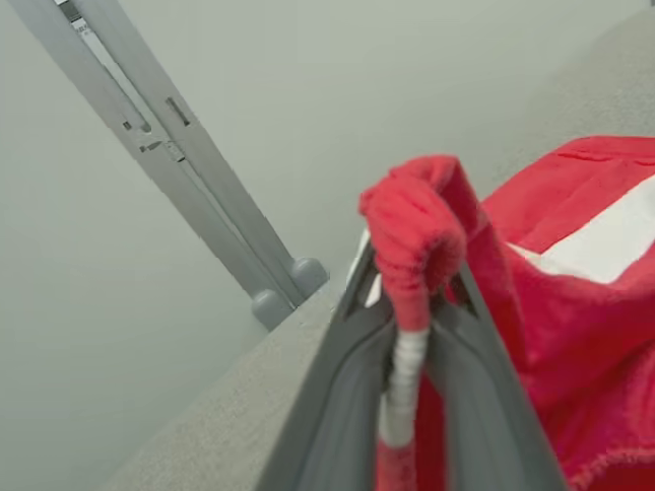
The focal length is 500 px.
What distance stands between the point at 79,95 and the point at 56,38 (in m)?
0.057

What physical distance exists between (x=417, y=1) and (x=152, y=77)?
0.377m

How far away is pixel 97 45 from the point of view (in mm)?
522

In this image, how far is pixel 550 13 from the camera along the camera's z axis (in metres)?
0.804

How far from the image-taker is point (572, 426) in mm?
157

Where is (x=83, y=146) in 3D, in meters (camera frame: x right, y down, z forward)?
(-0.249, -0.104, 0.541)

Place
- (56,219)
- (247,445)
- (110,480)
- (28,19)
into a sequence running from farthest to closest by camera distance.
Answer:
(56,219), (28,19), (110,480), (247,445)

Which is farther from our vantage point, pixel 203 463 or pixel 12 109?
pixel 12 109

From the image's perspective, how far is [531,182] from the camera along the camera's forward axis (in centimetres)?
28.6

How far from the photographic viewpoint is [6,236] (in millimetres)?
533

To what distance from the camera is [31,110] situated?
0.512 metres

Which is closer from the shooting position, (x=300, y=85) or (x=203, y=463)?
(x=203, y=463)

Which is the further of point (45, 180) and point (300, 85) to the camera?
point (300, 85)

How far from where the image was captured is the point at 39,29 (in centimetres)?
49.5

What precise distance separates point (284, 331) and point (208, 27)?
15.11 inches

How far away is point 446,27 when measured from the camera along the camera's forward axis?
711mm

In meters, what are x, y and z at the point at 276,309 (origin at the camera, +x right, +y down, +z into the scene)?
(-0.065, 0.086, 0.699)

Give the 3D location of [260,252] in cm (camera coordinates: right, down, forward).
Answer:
(-8.4, 0.7, 67.1)

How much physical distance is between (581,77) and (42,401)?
662 millimetres

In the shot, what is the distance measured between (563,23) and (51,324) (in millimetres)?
904

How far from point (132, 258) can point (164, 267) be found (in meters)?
0.036

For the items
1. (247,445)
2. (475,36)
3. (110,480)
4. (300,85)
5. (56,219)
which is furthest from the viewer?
(475,36)

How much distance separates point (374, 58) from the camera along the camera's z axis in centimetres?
67.0
